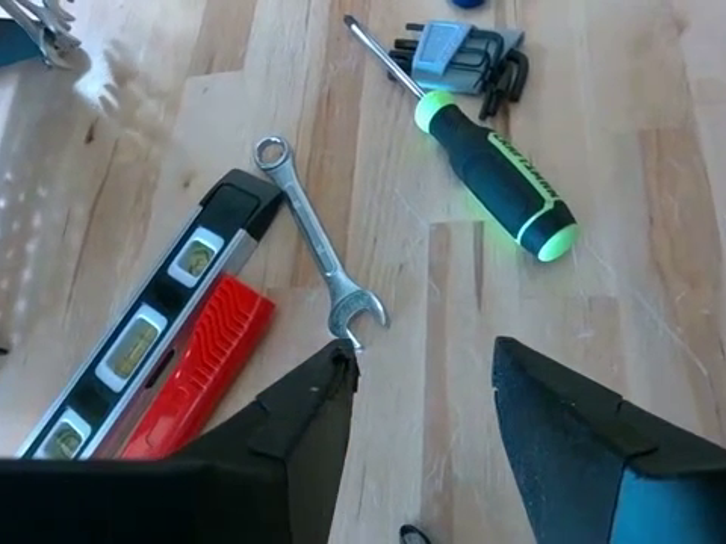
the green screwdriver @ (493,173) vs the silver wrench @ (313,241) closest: green screwdriver
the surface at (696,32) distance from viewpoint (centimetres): 25.1
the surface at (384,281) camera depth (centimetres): 24.9
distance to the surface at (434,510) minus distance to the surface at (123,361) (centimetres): -5.3
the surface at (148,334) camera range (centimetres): 25.9
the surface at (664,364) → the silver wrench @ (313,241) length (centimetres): 17.6
